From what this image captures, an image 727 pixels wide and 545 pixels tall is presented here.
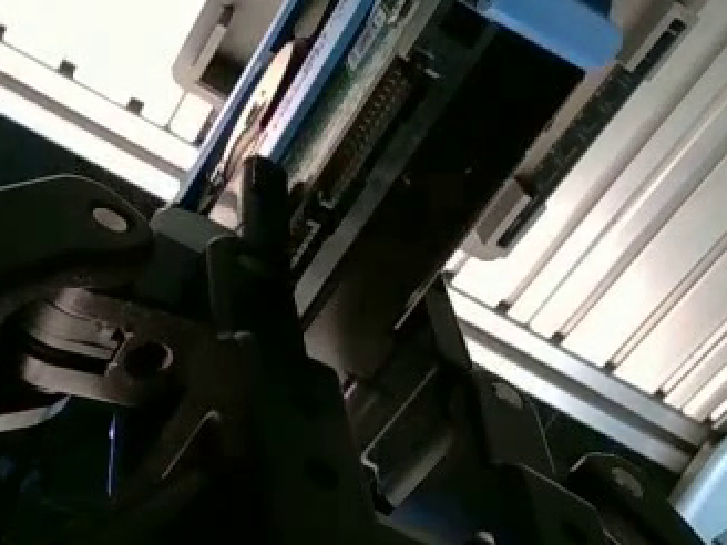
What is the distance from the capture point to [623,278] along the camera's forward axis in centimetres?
52.7

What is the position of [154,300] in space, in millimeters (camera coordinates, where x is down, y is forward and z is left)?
(4, 110, 27)

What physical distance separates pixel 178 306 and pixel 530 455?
51 millimetres

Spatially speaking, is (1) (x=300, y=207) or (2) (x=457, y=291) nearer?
(1) (x=300, y=207)

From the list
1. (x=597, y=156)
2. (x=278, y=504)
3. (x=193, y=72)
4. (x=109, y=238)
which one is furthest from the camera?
(x=597, y=156)

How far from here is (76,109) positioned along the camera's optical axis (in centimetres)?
45.5

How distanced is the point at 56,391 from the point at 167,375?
1.4cm

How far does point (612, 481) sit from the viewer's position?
0.411 feet

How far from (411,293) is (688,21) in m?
0.346

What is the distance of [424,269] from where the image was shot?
136 mm

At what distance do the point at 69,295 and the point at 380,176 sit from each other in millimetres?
50

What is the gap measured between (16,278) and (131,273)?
19 mm

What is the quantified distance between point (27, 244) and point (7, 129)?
4.312 feet

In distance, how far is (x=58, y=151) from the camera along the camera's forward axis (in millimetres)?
1320

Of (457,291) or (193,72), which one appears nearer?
(193,72)

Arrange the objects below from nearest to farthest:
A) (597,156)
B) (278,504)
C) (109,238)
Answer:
(278,504) < (109,238) < (597,156)

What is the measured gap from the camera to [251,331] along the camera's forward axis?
0.103m

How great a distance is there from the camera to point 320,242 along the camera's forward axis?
13.5cm

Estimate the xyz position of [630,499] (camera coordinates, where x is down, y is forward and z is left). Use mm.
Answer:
(31, 123, -36)

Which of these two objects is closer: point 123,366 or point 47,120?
point 123,366

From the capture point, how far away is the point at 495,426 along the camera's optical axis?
120mm

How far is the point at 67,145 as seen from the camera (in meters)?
0.462

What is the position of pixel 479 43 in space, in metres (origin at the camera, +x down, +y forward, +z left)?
(-0.031, 0.124, -0.015)
